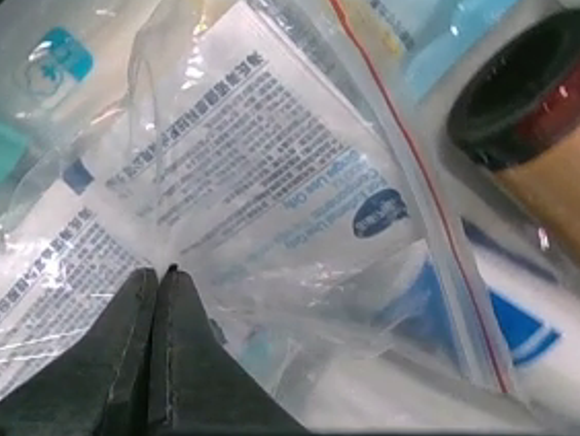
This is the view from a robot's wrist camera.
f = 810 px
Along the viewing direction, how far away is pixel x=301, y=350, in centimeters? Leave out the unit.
20.1
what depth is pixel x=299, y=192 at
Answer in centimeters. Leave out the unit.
18.2
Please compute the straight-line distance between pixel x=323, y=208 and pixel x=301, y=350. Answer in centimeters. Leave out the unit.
3.8
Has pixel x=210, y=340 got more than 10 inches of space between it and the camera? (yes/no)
no
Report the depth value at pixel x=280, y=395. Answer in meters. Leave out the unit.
0.202
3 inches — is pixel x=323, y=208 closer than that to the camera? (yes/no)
no
